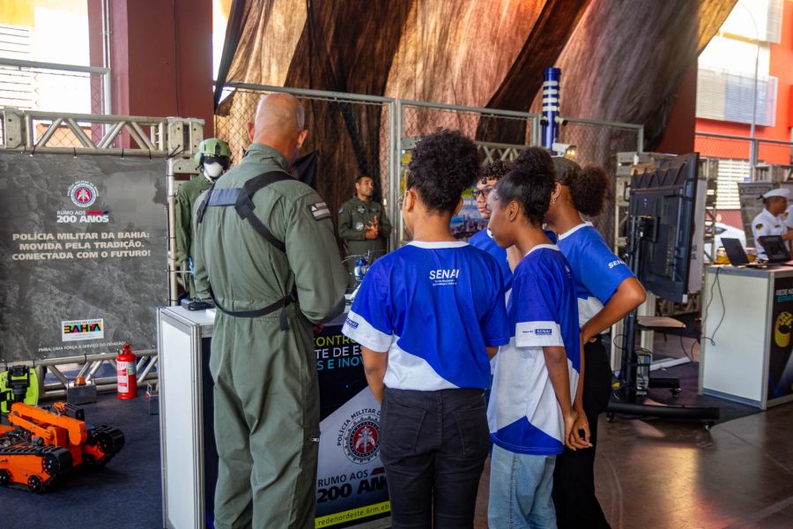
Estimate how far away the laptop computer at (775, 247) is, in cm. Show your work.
Endpoints: (769, 235), (781, 262)
Actual span ≈ 26.5 cm
Span in pixels = √((781 - 769)² + (262 - 235)²) = 30 px
Focal length ≈ 630 px
Distance from the camera = focal length × actual span / span in pixels = 630 × 26.5 / 30 = 556.5 cm
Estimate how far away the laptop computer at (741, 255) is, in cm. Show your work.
Endpoints: (721, 238), (763, 265)
Actual span ≈ 42.7 cm
Span in pixels = √((763 - 721)² + (265 - 238)²) = 50 px
Distance from the camera = focal length × actual span / span in pixels = 630 × 42.7 / 50 = 538.0 cm
